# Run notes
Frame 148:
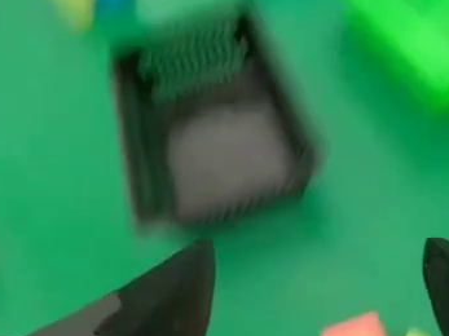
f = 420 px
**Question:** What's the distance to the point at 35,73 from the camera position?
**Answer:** Roughly 37.5 cm from the viewpoint.

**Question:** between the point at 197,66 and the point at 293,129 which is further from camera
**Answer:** The more distant is the point at 197,66.

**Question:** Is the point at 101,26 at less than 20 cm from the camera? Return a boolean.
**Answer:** False

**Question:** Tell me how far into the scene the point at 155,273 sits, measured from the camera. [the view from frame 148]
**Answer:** About 8.4 cm.

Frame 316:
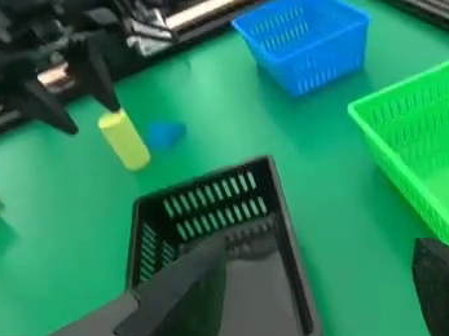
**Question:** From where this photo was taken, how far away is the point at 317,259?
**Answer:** Its depth is about 29.1 cm.

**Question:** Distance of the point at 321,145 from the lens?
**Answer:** Close to 37.7 cm.

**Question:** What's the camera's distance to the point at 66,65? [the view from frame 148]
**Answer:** Roughly 37.2 cm from the viewpoint.

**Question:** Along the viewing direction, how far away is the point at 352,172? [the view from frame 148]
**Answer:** Around 25.9 cm.

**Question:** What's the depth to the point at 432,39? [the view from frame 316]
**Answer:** Depth: 43.7 cm.

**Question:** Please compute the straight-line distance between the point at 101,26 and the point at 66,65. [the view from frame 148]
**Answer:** It comes to 4.8 cm.

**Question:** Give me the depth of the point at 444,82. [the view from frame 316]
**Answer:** Maybe 30.9 cm.

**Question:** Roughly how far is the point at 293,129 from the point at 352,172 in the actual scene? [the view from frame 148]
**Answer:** Close to 4.7 cm.

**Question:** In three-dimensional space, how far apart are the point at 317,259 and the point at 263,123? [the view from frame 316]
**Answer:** They're about 18.3 cm apart.

